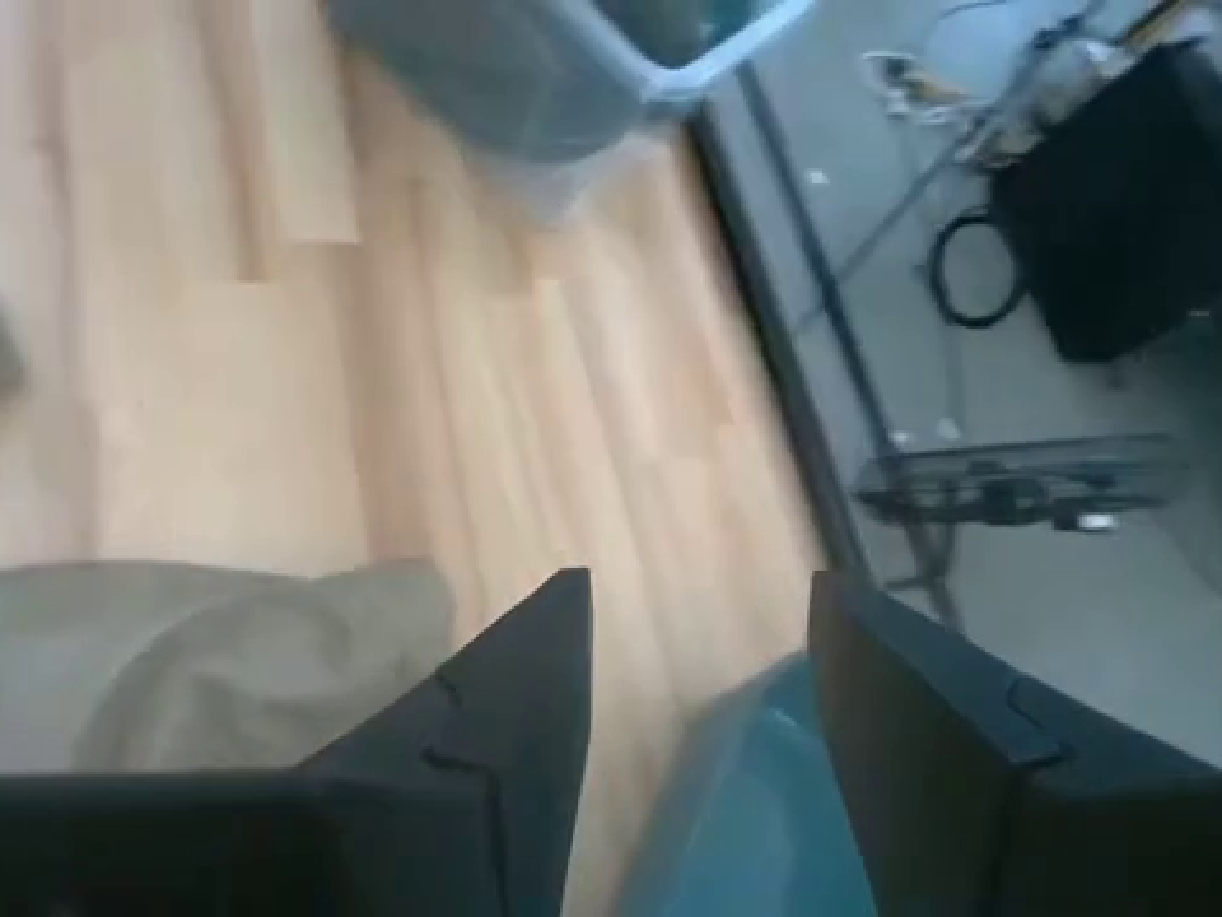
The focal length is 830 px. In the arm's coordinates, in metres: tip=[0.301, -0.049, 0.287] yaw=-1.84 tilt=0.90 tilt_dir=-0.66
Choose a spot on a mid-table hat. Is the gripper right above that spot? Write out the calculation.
Mid-table hat: at (128, 676)
Where the gripper would land: (357, 782)
Error right in the picture ≈ -0.090 m
Error up in the picture ≈ 0.027 m
Picture right, in the arm's axes = (cos(yaw), sin(yaw)) = (cos(-1.84), sin(-1.84)) = (-0.266, -0.964)
Picture up, in the arm's axes = (-sin(yaw), cos(yaw)) = (0.964, -0.266)
Move = error right × picture right + error up × picture up = -0.090 × (-0.266, -0.964) + 0.027 × (0.964, -0.266) = (0.050, 0.080) m
Goal = tip + move = (0.301, -0.049) + (0.050, 0.080) = (0.351, 0.031) m
Distance to move = √(0.050² + 0.080²) = 0.094 m
Lined up (within 0.02 m)? 0.094 ≥ 0.02, so no
